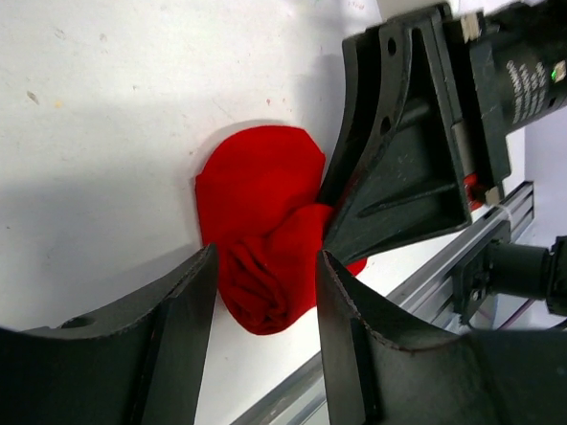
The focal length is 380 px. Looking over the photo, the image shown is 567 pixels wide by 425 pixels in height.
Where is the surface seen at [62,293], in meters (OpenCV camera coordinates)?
(-0.078, 0.029, 0.131)

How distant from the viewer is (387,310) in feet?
0.285

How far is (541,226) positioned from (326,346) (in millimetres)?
721

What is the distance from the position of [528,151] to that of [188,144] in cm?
67.6

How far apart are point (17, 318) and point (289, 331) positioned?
13.8 cm

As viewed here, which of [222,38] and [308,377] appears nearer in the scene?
[222,38]

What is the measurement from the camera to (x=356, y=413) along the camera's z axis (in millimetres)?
70

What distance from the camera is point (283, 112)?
206 mm

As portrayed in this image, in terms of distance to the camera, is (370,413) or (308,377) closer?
(370,413)

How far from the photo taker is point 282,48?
202 millimetres

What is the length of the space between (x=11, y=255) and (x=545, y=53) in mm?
236

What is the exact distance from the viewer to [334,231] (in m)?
0.187

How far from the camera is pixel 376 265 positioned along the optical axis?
0.939ft

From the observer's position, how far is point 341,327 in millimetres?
86

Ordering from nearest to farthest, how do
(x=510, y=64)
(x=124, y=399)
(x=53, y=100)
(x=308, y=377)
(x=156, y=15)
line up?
(x=124, y=399) < (x=53, y=100) < (x=156, y=15) < (x=510, y=64) < (x=308, y=377)

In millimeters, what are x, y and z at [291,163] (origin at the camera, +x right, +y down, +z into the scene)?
(4, -26, 201)

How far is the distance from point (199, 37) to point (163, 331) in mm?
134

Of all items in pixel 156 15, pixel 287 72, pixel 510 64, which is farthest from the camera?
pixel 287 72

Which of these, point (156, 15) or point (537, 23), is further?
point (537, 23)

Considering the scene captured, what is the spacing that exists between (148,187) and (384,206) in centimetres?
11.0

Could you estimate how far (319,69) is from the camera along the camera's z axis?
0.740 feet

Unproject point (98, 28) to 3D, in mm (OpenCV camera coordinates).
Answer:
(-67, -67, 135)

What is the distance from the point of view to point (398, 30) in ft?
0.506
